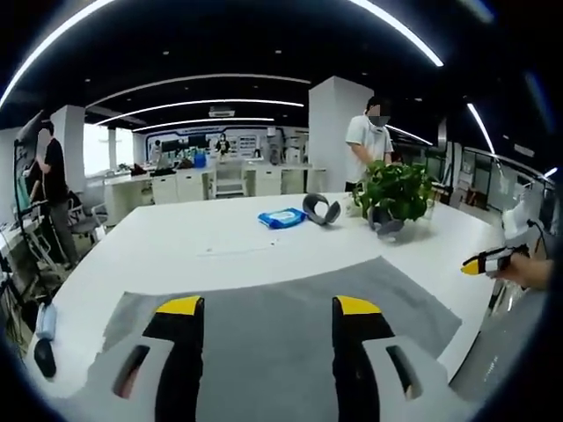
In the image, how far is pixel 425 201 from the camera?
0.579 meters

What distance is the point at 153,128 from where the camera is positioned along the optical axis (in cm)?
525.5

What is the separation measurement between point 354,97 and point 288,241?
3.705 meters

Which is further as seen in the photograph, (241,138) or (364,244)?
(241,138)

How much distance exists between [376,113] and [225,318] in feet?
6.172

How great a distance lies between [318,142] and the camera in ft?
11.872

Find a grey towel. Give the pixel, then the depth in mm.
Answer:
(289, 303), 335 mm

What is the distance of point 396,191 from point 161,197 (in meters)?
2.812

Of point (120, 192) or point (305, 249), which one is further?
point (120, 192)

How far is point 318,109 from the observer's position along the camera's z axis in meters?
3.508

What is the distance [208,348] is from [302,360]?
14.6 cm

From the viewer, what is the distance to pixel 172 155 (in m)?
5.192

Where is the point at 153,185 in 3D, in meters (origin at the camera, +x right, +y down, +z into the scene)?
(-1.805, -0.418, 2.324)

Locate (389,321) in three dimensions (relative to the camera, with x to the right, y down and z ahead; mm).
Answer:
(220, 207, 265)

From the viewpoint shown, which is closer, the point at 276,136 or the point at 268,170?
the point at 268,170

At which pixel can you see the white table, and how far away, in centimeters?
(220, 245), 55.8 centimeters

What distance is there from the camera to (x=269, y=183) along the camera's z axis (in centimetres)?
285.0

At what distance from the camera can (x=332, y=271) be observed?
0.442 meters

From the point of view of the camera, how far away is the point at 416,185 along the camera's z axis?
0.576m
